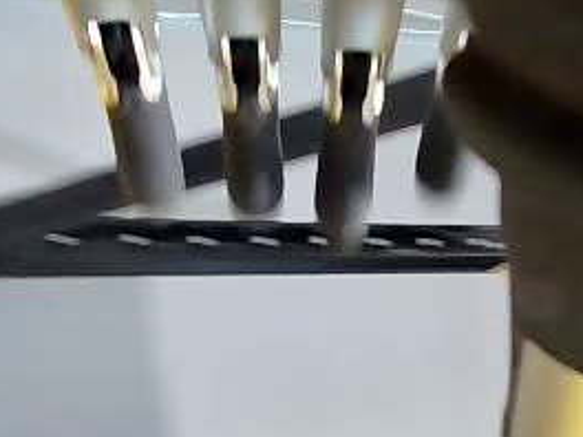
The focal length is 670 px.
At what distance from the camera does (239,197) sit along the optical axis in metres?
0.205

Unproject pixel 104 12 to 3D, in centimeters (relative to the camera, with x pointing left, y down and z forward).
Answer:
(3.3, -3.6, 12.6)

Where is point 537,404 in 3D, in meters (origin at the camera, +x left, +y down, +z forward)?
(-0.039, 0.029, 0.100)

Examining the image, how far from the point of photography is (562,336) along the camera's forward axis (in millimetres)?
83

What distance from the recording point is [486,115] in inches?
2.75

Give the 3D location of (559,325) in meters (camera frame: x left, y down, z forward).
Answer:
(-0.034, 0.013, 0.081)

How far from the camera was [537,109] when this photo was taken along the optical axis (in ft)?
0.216

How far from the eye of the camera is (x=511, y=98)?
6.8 centimetres

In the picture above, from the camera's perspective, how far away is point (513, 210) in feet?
0.242

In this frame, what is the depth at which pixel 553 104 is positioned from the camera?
0.212 ft

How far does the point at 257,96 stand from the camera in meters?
0.158

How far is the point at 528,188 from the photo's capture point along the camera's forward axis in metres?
0.069
